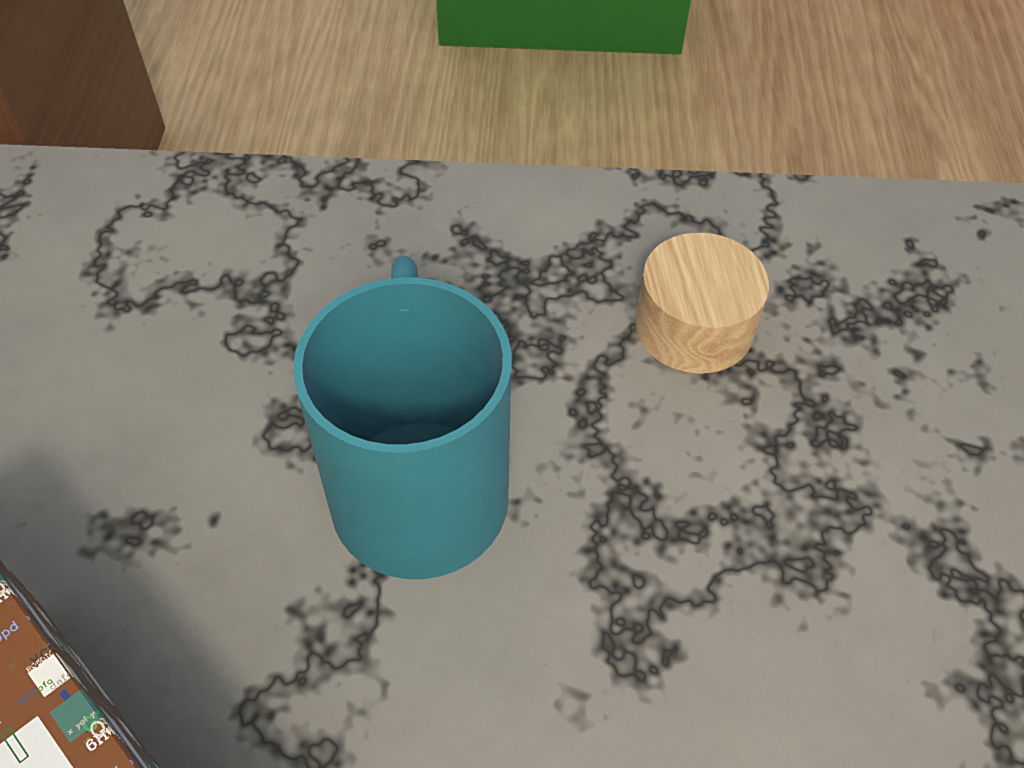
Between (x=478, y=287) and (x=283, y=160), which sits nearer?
(x=478, y=287)

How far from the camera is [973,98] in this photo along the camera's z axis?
5.491 ft

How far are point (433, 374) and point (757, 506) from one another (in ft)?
0.478

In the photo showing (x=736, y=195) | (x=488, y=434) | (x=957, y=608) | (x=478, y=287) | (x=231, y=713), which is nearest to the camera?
(x=488, y=434)

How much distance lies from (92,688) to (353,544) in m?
0.109

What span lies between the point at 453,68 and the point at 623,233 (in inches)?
49.85

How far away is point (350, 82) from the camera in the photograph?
5.497 ft

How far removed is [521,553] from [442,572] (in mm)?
33

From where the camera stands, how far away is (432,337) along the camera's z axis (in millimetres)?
399

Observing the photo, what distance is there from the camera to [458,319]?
0.383m

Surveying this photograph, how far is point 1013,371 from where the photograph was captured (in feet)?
1.561

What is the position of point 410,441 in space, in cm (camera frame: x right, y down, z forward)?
(-4.3, 2.5, 44.5)

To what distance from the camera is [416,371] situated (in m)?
0.419

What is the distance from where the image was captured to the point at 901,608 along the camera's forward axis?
40.8cm

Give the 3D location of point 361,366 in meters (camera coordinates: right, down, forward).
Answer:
(-0.059, -0.007, 0.404)

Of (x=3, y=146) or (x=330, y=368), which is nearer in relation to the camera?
(x=330, y=368)

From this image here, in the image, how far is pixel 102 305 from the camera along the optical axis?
491 millimetres
